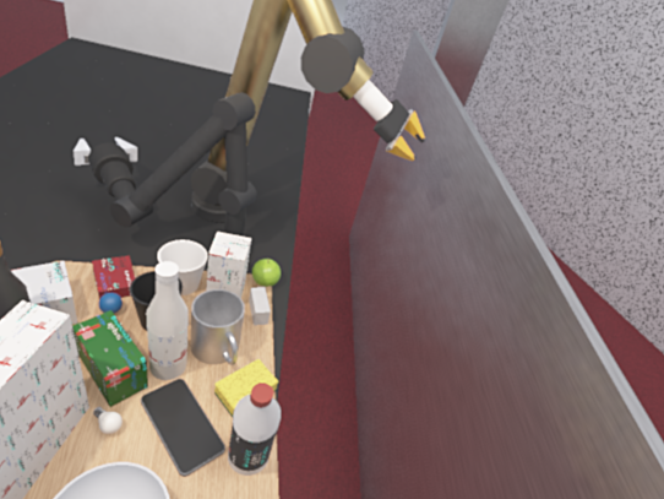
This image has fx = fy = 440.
Operator: Relative to the camera, is the bottle at x=254, y=430 nearer than the box at x=228, y=262?
Robot: yep
Operator: Between the spot at x=308, y=401 and the spot at x=50, y=331, what's closest to the camera?
Robot: the spot at x=50, y=331
Operator: In this picture, how far from the camera is the spot at x=161, y=267?
Robot: 63.7 centimeters
Operator: Depth estimate for the spot at x=197, y=373, please.
Robot: 78.1 centimeters
Operator: What is the depth value of the spot at x=129, y=327?
Robot: 82.2 centimeters
Operator: depth of the spot at x=246, y=386
Robot: 74.8 centimeters
Operator: What's the distance from my viewpoint to the spot at x=1, y=308?
Robot: 64.1 centimeters
